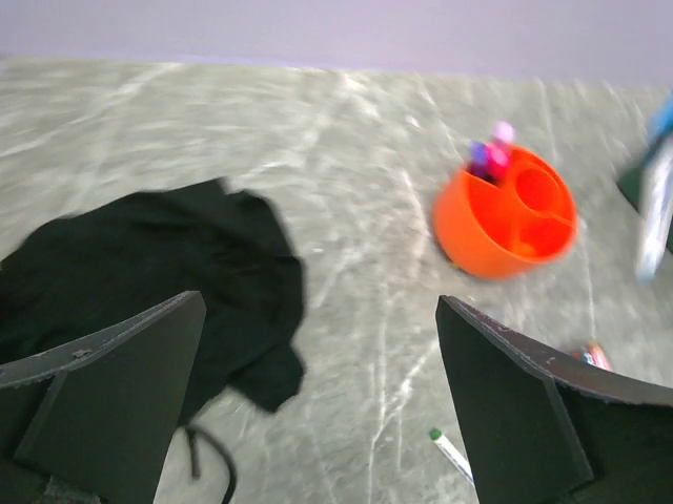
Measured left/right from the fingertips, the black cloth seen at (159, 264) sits 14.9 centimeters left.
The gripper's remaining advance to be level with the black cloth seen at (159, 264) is 13.8 centimeters.
